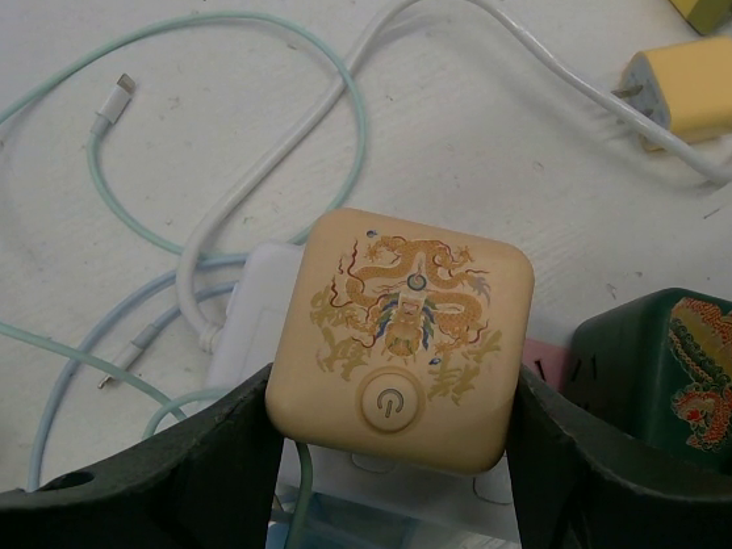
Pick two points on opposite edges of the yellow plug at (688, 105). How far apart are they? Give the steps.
True size ≈ 4.2 cm
Edge pixels: (676, 44), (696, 141)
Size in the image = sqrt((696 - 676)^2 + (141 - 44)^2) = 99 px
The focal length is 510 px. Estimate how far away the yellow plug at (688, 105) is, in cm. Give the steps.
Depth = focal length * true size / size in the image = 510 * 4.2 / 99 = 21.6 cm
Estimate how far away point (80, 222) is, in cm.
21.1
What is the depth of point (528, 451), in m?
0.115
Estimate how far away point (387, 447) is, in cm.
11.2
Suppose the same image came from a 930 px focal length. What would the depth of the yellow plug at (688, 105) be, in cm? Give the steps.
Depth = focal length * true size / size in the image = 930 * 4.2 / 99 = 39.5 cm
